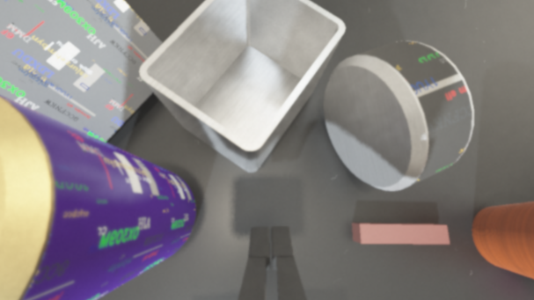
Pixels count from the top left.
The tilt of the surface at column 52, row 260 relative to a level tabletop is 90°.
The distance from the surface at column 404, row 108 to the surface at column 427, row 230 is 4.3 in.
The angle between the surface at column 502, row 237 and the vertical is 7°.
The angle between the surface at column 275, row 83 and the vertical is 90°.
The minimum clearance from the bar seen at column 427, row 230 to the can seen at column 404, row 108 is 1.1 in.
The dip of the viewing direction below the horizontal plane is 74°.
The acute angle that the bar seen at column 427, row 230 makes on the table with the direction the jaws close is 3°.
